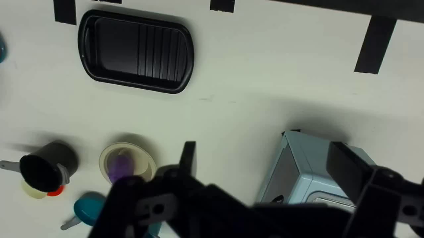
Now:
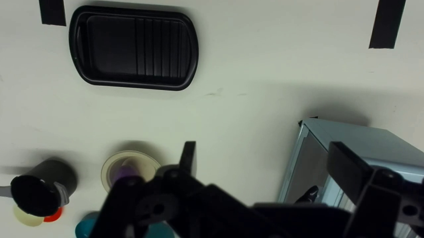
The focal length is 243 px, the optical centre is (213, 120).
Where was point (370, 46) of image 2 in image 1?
[355, 70]
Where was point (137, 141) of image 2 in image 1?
[134, 134]
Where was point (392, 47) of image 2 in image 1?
[376, 72]
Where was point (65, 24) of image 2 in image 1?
[75, 23]
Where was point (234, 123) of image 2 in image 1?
[223, 127]
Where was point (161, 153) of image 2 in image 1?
[155, 148]
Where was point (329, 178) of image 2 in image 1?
[293, 191]
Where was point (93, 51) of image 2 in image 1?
[99, 50]
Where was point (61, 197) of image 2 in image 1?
[63, 177]
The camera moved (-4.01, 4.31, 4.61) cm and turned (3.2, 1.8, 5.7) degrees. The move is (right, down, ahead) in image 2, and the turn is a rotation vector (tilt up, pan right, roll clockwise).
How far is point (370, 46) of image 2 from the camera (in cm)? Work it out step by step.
Same point in image 1: (355, 70)
Lens distortion: small
Corrected for the turn = (355, 70) rotated by (-3.2, -1.8, -5.7) degrees = (339, 72)
Shift in x = 339 - 370 = -31 px
Pixels from centre = 339 - 213 = 126 px
Depth = (focal length * move right - pixels from centre * move ahead) / shift = (243 * (-4.01) - 126 * 4.61) / (-31) = (-974.43 - 580.86) / (-31) = -1555.29 / (-31) = 50.2 cm
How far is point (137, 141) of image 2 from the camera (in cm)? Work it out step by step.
Same point in image 1: (134, 134)
Lens distortion: small
Corrected for the turn = (134, 134) rotated by (-3.2, -1.8, -5.7) degrees = (127, 156)
Shift in y = 156 - 141 = 15 px
Pixels from centre = 156 - 120 = 36 px
Depth = (focal length * move down - pixels from centre * move ahead) / shift = (243 * 4.31 - 36 * 4.61) / 15 = (1047.33 - 165.96) / 15 = 881.37 / 15 = 58.8 cm
